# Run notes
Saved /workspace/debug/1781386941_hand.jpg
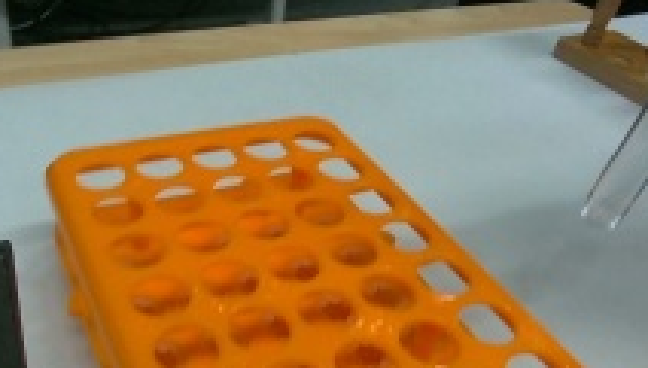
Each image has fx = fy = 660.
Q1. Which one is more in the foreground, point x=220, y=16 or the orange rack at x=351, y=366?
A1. The orange rack at x=351, y=366

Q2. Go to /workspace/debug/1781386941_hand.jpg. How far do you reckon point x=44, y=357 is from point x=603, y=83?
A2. About 43.8cm

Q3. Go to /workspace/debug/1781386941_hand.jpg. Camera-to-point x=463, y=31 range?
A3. About 61.9cm

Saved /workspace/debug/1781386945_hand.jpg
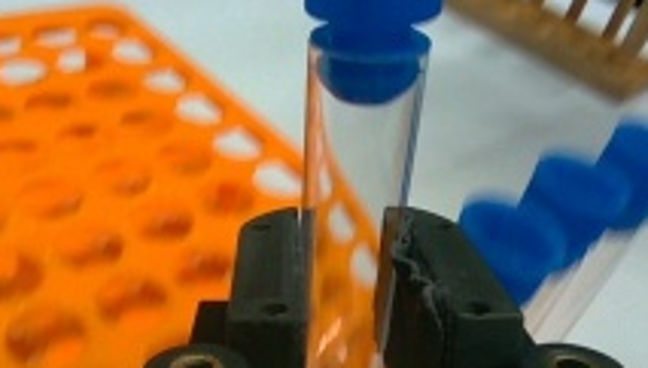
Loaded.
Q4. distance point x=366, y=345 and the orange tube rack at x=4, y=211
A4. About 12.7cm

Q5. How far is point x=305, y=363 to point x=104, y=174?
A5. About 13.9cm

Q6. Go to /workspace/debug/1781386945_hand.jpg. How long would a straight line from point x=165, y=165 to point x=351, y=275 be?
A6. About 14.0cm

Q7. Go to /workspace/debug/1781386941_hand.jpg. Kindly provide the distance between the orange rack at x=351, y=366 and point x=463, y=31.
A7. About 48.6cm

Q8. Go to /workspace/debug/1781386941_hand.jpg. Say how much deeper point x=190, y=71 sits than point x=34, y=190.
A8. About 12.3cm

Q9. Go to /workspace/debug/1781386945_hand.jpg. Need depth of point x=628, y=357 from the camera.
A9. About 25.8cm

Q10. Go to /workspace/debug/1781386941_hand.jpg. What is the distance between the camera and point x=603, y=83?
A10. About 50.9cm

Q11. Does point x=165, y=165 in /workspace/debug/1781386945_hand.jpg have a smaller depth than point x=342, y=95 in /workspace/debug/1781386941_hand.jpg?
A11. Yes

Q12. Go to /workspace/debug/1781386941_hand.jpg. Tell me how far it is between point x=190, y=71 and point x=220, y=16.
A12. About 181.5cm

